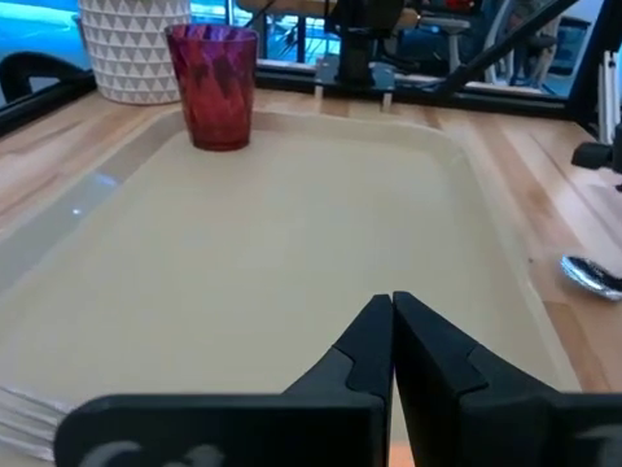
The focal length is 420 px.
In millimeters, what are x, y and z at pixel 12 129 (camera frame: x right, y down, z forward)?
(-319, -112, 481)

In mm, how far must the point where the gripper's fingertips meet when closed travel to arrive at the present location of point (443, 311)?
188

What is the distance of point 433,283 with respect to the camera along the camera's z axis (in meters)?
0.303

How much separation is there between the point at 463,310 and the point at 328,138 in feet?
0.993

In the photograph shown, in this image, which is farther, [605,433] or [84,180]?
[84,180]

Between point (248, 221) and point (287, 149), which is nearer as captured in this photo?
point (248, 221)

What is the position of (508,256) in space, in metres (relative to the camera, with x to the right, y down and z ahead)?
(0.146, 0.017, 0.297)

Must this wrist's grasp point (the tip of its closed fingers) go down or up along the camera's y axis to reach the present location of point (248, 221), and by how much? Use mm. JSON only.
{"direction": "up", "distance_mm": 31}

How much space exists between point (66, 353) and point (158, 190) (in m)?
0.184

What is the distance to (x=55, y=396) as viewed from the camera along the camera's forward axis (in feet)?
0.724

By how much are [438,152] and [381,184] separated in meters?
0.113

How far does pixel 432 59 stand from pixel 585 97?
157.5cm

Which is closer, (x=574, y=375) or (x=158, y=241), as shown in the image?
(x=574, y=375)

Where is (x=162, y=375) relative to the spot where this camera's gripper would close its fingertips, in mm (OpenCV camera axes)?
(-100, 56, 124)

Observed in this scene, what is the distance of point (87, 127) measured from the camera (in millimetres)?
506

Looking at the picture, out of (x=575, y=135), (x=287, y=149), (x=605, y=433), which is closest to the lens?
(x=605, y=433)

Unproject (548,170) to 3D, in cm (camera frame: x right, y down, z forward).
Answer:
(28.8, -7.6, 48.3)

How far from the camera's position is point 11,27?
12.126 ft

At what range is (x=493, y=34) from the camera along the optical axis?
1.953m

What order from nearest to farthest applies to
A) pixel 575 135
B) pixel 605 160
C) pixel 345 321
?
pixel 345 321
pixel 605 160
pixel 575 135

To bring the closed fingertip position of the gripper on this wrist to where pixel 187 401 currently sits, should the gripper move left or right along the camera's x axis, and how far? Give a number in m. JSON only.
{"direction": "left", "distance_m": 0.031}

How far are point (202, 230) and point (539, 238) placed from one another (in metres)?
0.292

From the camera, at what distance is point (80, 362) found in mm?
238

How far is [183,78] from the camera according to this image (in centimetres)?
42.5

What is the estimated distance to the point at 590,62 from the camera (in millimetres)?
597

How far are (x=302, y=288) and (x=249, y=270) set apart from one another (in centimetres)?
4.2

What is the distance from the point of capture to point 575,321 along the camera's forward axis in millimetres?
275
